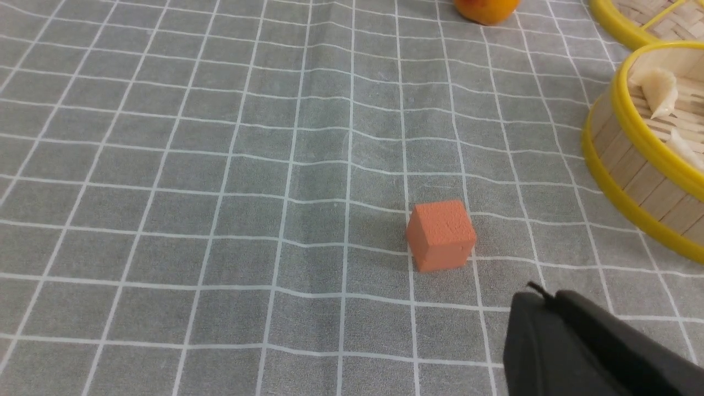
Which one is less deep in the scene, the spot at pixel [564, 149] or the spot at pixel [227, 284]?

The spot at pixel [227, 284].

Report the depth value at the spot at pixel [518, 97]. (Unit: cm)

Around 49.5 centimeters.

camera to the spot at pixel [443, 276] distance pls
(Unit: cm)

Around 35.6 centimeters.

